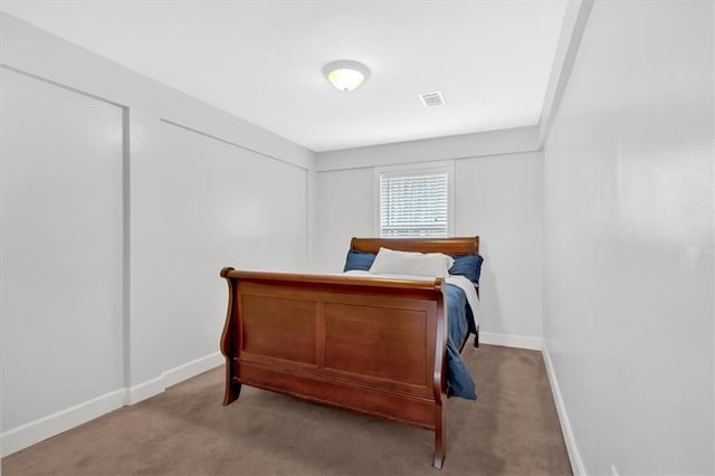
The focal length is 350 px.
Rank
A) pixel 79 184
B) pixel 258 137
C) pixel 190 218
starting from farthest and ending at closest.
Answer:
pixel 258 137
pixel 190 218
pixel 79 184

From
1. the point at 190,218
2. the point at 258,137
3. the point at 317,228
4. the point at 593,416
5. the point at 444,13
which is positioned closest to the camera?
the point at 593,416

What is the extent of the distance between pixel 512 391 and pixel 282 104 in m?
3.05

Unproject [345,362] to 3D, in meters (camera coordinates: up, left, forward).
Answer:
(-0.75, 0.07, 2.14)

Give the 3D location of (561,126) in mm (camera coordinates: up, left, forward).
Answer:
(712, -1306, 2273)

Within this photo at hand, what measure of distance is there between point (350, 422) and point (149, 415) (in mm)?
1347

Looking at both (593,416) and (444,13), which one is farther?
(444,13)

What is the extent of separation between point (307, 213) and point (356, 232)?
71cm

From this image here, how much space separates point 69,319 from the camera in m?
2.24

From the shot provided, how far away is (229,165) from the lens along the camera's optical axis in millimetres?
3504

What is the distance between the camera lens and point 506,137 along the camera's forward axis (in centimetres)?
386

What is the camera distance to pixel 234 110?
11.0 feet

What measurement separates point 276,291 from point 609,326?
1.83 meters

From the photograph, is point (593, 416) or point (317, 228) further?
point (317, 228)

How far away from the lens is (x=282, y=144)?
13.8 ft

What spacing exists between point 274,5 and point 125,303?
2203 mm

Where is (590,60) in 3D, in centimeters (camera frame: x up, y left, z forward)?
(75, -98, 149)

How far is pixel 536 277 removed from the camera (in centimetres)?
376

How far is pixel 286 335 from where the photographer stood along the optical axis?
2.35 meters

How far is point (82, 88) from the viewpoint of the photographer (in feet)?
7.45

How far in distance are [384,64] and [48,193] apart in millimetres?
2260

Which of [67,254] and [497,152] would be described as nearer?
[67,254]

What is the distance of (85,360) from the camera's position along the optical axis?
7.61ft
